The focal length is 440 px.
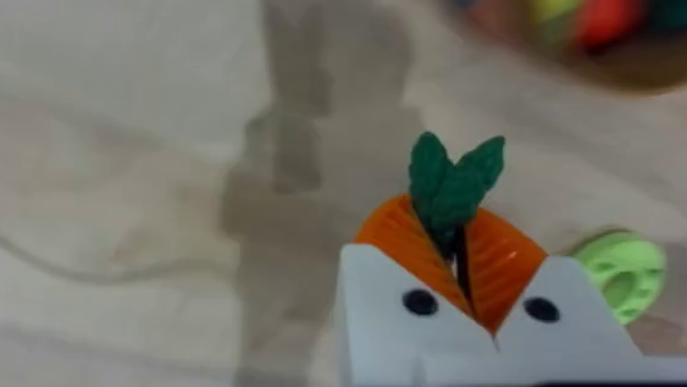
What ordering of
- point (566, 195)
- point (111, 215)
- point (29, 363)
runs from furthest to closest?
point (566, 195) > point (29, 363) > point (111, 215)

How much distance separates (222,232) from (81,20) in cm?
14.0

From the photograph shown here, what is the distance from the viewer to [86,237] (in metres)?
0.26

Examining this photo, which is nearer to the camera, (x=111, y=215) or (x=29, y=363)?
(x=111, y=215)

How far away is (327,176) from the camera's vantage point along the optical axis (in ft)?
0.94

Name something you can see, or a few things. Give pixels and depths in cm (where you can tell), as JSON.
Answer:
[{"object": "bucket", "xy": [597, 22], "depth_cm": 21.1}, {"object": "vegetable", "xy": [455, 183]}]

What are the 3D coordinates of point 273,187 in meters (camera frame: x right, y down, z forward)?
(-0.044, -0.004, 0.280)

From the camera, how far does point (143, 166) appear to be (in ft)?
0.83

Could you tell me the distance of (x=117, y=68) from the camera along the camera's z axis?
0.753 feet

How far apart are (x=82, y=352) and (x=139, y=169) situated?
136 mm

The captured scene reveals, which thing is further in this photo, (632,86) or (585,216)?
(585,216)

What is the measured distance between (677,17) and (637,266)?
22.4 cm

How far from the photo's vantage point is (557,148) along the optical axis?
32.6 centimetres

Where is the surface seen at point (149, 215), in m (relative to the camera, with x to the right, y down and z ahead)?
(-0.118, 0.013, 0.266)

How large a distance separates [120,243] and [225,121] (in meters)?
0.10

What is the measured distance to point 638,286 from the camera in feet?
1.23

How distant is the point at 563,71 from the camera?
0.30 m

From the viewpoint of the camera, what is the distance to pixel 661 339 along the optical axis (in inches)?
17.53
